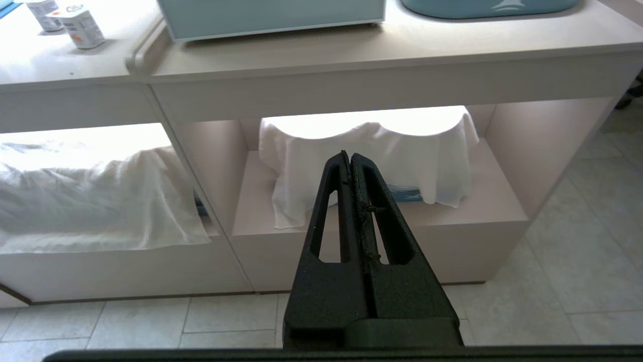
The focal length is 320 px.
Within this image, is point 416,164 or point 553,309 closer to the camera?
point 416,164

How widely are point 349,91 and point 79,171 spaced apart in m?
0.778

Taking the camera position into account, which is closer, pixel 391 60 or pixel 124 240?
pixel 391 60

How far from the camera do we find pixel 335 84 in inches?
21.88

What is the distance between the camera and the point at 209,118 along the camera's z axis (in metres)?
0.610

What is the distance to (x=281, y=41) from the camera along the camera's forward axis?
584mm

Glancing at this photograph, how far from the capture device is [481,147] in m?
1.077

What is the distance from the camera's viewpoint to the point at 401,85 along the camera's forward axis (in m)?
0.561

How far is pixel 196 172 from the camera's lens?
725 millimetres

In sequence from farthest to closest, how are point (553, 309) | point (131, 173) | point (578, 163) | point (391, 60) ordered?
point (578, 163)
point (553, 309)
point (131, 173)
point (391, 60)

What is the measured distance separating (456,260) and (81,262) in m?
1.184

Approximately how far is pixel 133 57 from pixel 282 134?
0.374 metres

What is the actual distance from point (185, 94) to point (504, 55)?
0.538m

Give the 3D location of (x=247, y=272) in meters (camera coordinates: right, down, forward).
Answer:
(-0.248, 0.303, 1.078)

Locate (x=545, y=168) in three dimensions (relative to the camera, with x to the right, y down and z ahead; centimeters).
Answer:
(55.9, -3.1, 81.0)

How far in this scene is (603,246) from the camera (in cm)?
125.7

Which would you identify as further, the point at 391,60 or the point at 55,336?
the point at 55,336

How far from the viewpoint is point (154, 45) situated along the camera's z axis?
1.849 feet

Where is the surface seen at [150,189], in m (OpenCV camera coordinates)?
(-0.458, 0.022, 0.867)

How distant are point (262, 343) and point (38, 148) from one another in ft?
2.937

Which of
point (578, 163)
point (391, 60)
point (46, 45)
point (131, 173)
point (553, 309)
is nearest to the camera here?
point (391, 60)

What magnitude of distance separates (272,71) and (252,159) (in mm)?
591

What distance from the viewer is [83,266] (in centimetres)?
102.2
